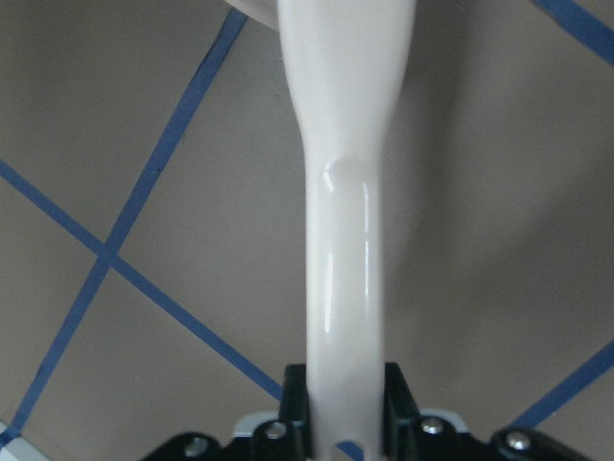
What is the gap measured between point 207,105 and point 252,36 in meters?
0.041

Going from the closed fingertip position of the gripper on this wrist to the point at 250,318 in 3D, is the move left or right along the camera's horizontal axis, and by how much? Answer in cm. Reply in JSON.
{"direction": "left", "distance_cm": 4.6}

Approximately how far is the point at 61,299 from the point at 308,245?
0.222 m

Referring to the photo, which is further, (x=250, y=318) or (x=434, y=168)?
(x=250, y=318)

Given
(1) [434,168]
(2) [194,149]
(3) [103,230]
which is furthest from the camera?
(3) [103,230]

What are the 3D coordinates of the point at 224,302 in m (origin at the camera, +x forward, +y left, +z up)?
(0.256, 0.051, -0.043)

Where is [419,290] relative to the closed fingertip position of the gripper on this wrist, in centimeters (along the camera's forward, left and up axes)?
(6.4, -4.3, 2.8)

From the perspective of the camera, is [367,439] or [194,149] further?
[194,149]

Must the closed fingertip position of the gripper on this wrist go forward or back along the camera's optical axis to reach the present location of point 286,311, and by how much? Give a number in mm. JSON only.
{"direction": "forward", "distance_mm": 87}

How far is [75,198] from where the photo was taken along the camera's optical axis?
0.862 ft

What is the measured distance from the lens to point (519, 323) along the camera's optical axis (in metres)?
0.215

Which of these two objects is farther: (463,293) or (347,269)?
(463,293)

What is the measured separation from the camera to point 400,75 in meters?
0.137

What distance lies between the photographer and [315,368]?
0.448 ft

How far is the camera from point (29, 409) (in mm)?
323

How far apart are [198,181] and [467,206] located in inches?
5.46

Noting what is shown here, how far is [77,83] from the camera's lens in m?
0.242

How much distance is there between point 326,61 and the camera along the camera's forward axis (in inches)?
5.17

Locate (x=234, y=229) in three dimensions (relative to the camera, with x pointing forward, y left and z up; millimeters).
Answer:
(241, 43, -1)

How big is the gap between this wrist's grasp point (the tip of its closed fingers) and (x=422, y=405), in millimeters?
101

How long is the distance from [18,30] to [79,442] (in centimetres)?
27.5

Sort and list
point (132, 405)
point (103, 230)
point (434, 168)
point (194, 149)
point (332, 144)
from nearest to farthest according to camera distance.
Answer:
point (332, 144), point (434, 168), point (194, 149), point (103, 230), point (132, 405)

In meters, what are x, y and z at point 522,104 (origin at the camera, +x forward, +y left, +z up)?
(0.190, -0.090, 0.053)

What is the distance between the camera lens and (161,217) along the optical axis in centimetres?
25.1

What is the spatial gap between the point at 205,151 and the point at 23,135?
119 mm

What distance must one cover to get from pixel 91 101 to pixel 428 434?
0.767ft

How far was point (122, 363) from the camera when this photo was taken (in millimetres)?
287
